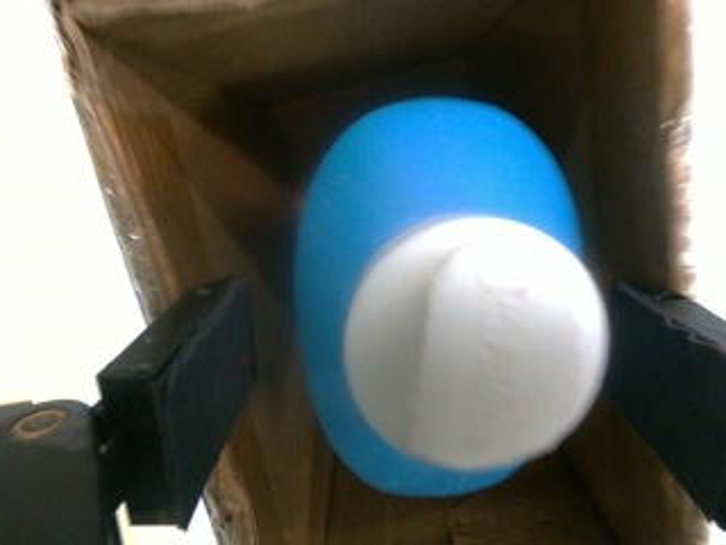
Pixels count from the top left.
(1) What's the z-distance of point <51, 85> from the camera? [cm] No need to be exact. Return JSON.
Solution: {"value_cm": 25}
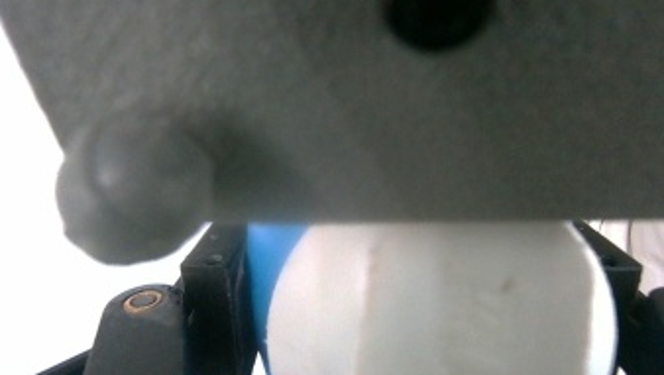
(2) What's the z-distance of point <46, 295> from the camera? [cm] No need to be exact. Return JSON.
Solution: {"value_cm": 34}
